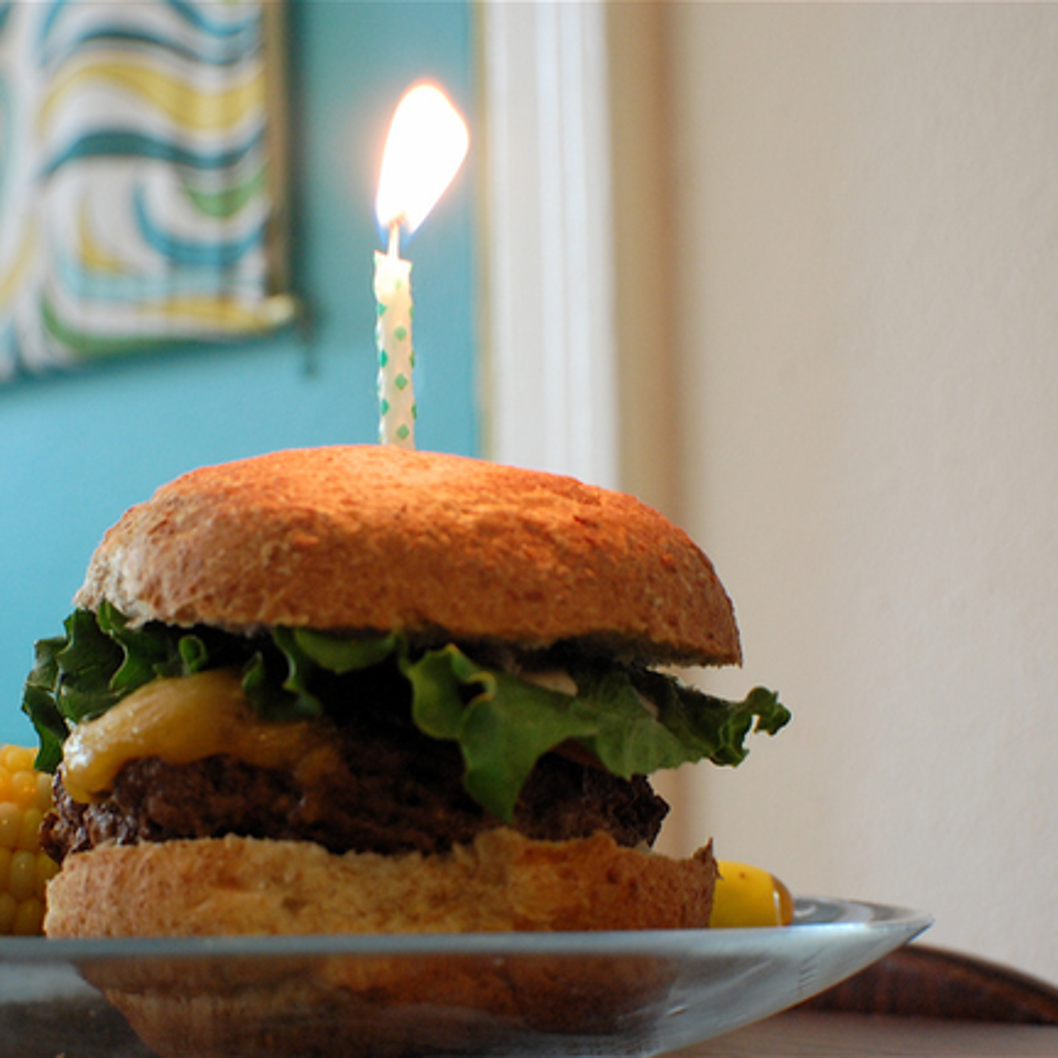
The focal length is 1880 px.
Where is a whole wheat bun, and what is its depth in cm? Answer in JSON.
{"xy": [415, 554], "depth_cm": 28.1}
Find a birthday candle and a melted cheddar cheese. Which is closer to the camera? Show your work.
Birthday candle: at (395, 348), depth ≈ 32.9 cm
Melted cheddar cheese: at (184, 733), depth ≈ 29.2 cm
Compare the depths: 29.2 < 32.9
Answer: melted cheddar cheese
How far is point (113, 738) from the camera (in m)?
0.299
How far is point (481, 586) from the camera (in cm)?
28.2
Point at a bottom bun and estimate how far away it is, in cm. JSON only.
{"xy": [375, 887], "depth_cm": 28.1}
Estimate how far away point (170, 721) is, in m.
0.293
